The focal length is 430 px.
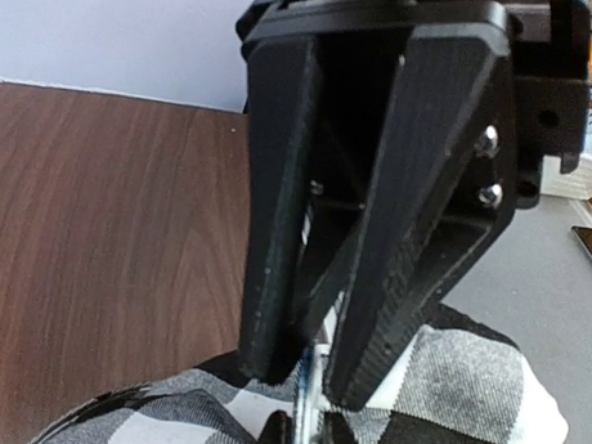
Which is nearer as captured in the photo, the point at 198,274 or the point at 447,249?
the point at 447,249

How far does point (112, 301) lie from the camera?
267mm

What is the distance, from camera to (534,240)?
19.32 inches

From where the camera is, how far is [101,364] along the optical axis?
0.234 meters

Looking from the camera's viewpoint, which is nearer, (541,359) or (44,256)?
(44,256)

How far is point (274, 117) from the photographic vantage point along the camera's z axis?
0.098m

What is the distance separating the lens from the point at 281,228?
9.3 cm

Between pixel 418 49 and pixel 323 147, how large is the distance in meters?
0.042

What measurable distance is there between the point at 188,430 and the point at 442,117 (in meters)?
0.115

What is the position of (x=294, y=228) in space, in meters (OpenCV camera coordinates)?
(0.000, 0.001, 0.094)

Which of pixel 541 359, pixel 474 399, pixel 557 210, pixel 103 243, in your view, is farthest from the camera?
pixel 557 210

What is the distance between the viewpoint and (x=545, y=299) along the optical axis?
0.411 meters

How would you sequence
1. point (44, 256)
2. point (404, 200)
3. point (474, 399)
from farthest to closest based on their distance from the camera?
point (44, 256) → point (474, 399) → point (404, 200)

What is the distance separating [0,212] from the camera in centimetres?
28.1

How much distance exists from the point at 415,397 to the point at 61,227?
28.2 cm

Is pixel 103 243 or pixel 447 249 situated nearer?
pixel 447 249

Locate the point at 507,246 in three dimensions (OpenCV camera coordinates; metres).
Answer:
(0.244, 0.030, 0.460)

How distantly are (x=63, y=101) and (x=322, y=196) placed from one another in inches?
15.30

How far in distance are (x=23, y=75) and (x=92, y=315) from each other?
14.30 inches

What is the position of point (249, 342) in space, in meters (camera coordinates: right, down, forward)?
(-0.010, 0.026, 0.090)

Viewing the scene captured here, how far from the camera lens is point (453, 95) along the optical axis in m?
0.075

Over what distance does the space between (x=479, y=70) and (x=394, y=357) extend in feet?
0.196

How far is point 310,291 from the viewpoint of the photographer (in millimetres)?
109
